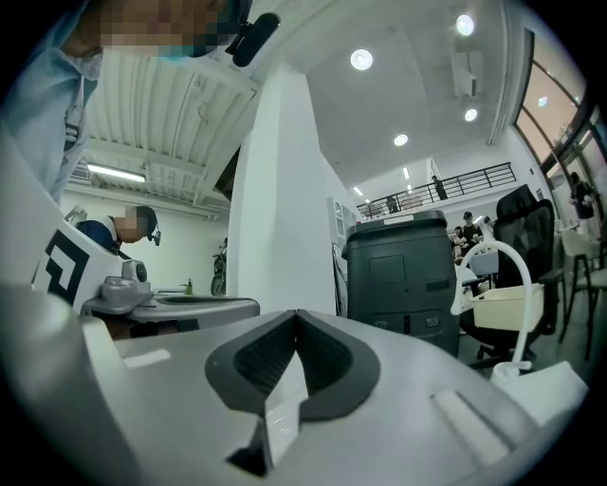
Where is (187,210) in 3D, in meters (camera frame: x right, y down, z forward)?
(-2.632, -0.675, 2.716)

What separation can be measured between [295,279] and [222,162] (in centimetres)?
201.3

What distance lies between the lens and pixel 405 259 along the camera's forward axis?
1.753ft

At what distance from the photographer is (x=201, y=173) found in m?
1.90

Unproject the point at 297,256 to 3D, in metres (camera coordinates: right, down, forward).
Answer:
(-0.014, 0.041, 0.350)

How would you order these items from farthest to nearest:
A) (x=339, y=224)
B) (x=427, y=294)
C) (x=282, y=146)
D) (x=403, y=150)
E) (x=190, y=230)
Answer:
(x=403, y=150) > (x=190, y=230) > (x=339, y=224) > (x=427, y=294) > (x=282, y=146)

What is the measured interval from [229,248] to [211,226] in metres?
2.82

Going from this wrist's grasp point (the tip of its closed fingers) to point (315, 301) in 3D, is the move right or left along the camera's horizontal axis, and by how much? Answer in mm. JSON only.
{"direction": "right", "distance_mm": 40}

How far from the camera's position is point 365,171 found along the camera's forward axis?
4.96m

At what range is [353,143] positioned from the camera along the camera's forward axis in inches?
153.32

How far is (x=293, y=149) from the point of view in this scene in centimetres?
41.6

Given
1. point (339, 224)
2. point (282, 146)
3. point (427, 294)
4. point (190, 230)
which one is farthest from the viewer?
point (190, 230)

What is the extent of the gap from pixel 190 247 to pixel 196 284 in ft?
2.89

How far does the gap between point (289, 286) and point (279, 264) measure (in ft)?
0.19

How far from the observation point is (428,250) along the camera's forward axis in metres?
0.49

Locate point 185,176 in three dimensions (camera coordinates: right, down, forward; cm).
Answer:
(-211.6, -114.8, 203.1)

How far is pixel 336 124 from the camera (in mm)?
3340

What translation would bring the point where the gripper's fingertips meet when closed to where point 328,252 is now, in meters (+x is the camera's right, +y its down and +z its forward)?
(0.090, -0.011, 0.356)

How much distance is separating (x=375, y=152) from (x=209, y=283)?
20.445 ft

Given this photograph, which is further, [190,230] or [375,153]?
[375,153]

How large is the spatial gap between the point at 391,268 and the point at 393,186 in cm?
530.8

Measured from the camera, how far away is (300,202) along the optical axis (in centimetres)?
39.3

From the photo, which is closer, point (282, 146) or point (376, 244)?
point (282, 146)

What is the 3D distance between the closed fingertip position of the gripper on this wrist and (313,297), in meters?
0.28

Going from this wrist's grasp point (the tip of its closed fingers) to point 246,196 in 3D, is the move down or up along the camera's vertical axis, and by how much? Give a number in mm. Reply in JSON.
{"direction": "up", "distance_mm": 193}

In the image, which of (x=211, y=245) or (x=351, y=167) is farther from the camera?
(x=351, y=167)

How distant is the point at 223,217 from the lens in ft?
11.36
